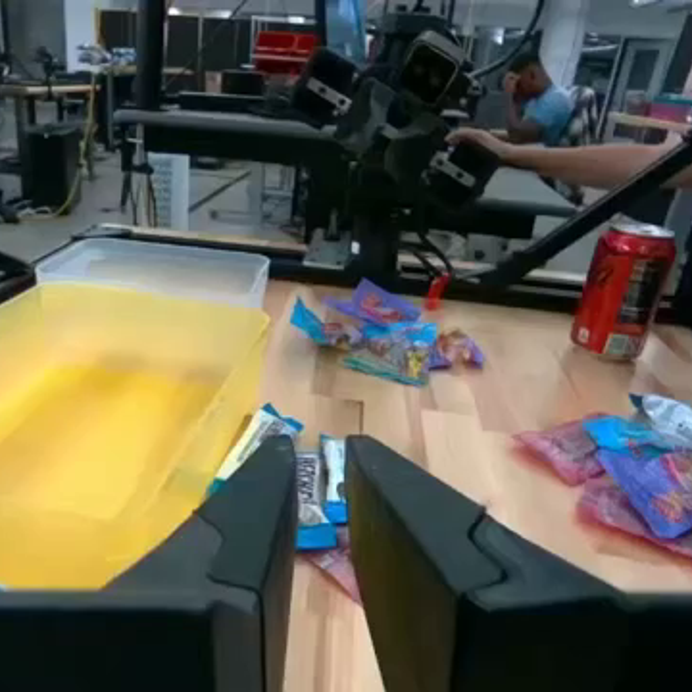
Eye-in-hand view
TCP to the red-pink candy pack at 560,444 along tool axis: 29.3 cm
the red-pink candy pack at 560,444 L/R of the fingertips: Right
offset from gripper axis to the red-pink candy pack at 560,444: Right 19.7 cm, down 15.6 cm
